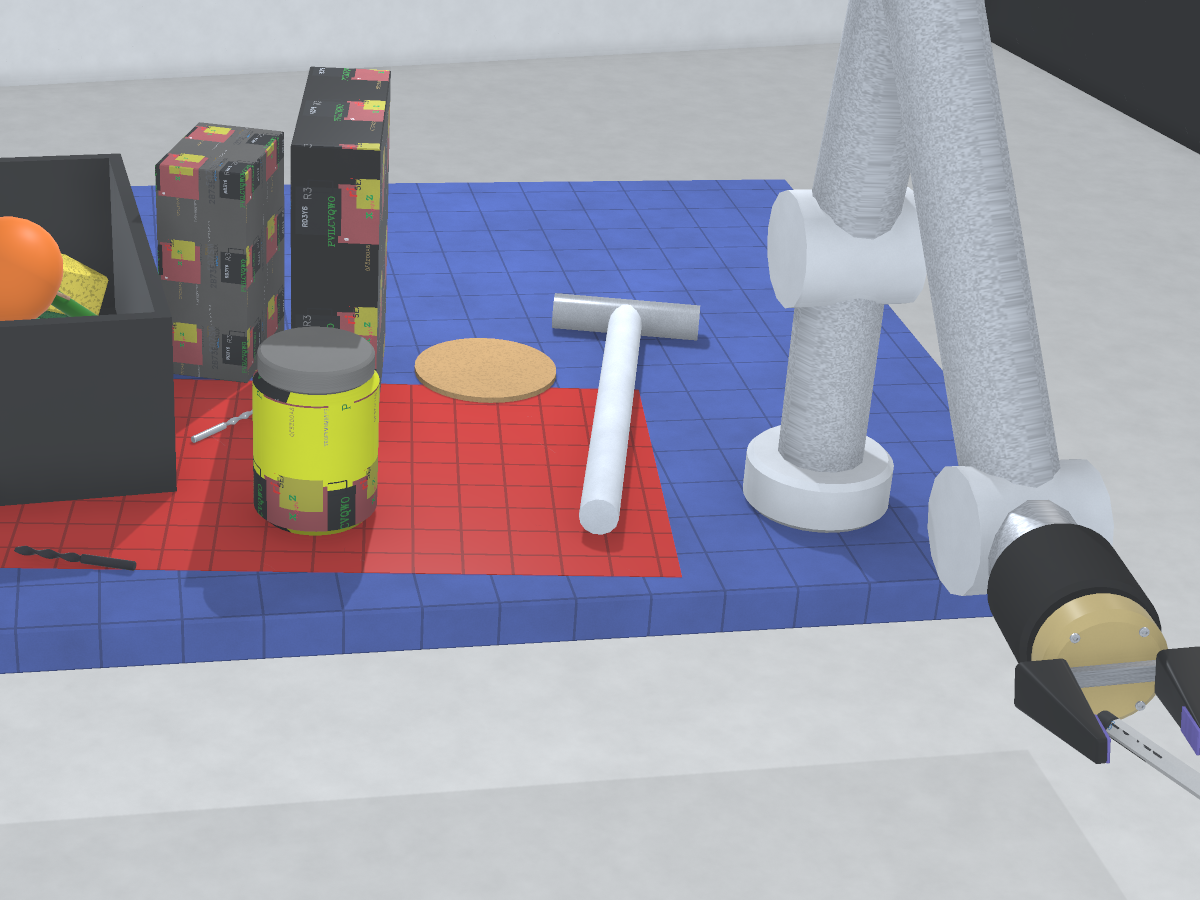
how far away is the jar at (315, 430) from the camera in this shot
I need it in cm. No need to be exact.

approximately 126 cm

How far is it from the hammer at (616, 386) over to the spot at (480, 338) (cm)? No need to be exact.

approximately 15 cm

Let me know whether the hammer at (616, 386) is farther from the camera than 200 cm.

no

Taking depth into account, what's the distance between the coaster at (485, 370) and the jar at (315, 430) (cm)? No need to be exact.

approximately 28 cm

